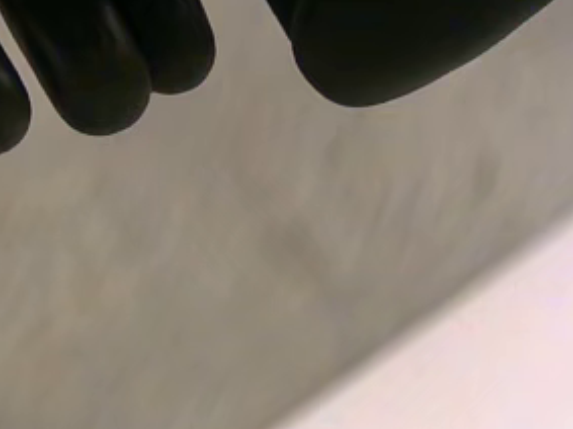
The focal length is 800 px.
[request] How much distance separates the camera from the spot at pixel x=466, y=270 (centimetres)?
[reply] It's roughly 64.9 centimetres from the lens.
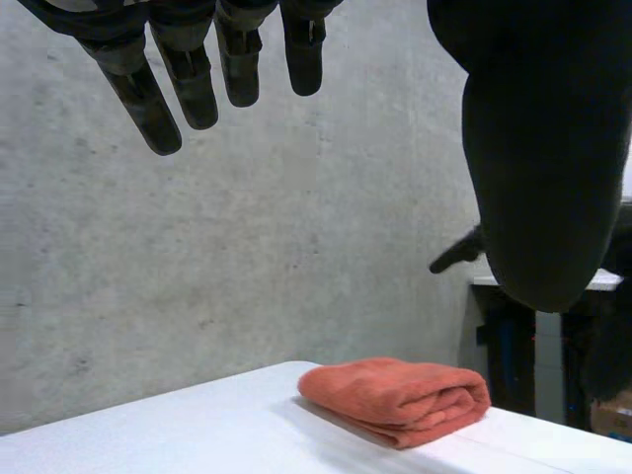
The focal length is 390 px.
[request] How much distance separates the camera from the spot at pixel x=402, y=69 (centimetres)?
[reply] It's roughly 124.4 centimetres from the lens.
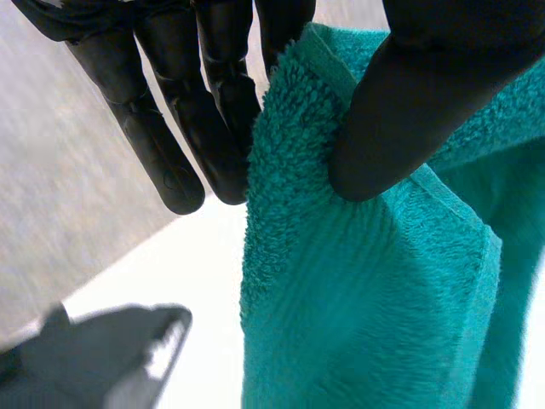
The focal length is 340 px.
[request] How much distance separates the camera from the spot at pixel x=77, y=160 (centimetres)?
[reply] It's roughly 62.2 centimetres from the lens.
